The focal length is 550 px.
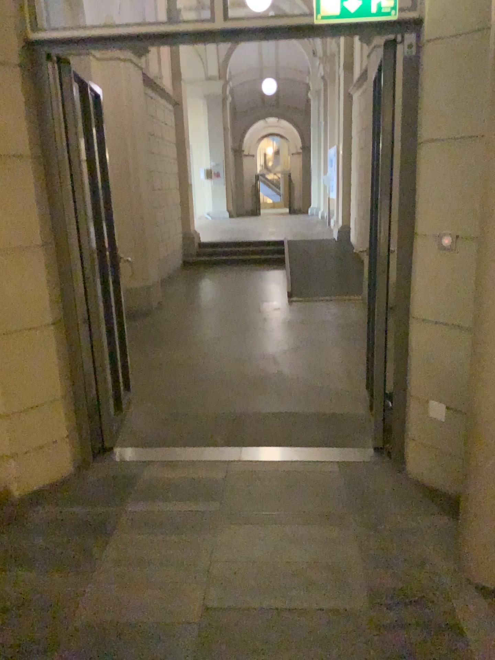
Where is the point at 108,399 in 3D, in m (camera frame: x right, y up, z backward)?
(-0.81, -0.45, -3.21)

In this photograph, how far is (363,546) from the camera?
2264 millimetres

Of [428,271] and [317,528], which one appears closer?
[317,528]

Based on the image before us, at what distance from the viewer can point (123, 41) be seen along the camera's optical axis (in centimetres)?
253

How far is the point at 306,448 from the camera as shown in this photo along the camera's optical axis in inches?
122

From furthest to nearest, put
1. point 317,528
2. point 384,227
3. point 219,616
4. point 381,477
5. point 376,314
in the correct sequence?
point 376,314
point 384,227
point 381,477
point 317,528
point 219,616

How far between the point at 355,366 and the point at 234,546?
98.5 inches

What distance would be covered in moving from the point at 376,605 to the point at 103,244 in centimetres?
240

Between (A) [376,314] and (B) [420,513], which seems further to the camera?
(A) [376,314]

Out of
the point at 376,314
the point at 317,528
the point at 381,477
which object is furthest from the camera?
the point at 376,314

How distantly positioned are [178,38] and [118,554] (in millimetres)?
2290

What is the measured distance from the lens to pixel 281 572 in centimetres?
213

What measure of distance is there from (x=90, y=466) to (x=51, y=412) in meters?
0.40

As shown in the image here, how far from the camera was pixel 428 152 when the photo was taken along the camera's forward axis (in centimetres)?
244

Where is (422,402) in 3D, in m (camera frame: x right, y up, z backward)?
(0.87, -0.39, -2.69)

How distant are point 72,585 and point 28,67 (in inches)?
89.4

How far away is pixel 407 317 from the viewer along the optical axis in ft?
9.09

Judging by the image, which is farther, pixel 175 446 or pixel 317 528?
pixel 175 446

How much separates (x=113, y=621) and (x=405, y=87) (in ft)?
8.16

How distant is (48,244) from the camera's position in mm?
2719

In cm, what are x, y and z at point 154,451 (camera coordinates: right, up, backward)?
(-53, -74, -315)

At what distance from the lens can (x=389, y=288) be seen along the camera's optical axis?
9.64 feet

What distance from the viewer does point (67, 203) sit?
2.78 m
